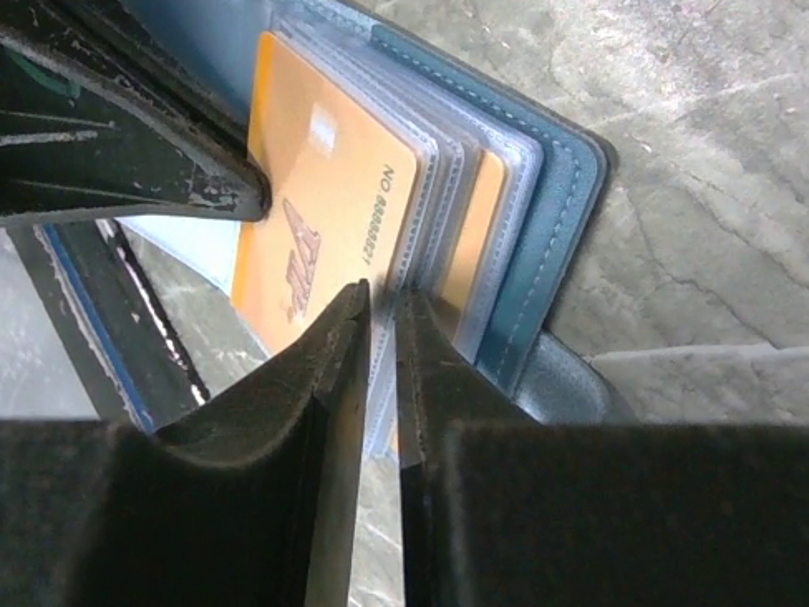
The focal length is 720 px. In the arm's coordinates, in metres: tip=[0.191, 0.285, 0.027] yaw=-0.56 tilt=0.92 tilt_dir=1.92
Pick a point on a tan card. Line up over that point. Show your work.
Tan card: pixel (339, 163)
Going straight down, the gripper lands at: (434, 276)
Gap right in the image: about -0.014 m
Gap up in the image: about 0.026 m
Image right, in the arm's axes = (cos(yaw), sin(yaw)) = (cos(-0.56), sin(-0.56)) = (0.847, -0.531)
Image up, in the arm's axes = (-sin(yaw), cos(yaw)) = (0.531, 0.847)
Move = gap right * image right + gap up * image up = -0.014 * (0.847, -0.531) + 0.026 * (0.531, 0.847) = (0.002, 0.029) m
Target = tip + move = (0.191, 0.285) + (0.002, 0.029) = (0.193, 0.314) m
Length of the move = sqrt(0.002^2 + 0.029^2) = 0.029 m
Lined up already (within 0.02 m)? 0.029 >= 0.02, so no
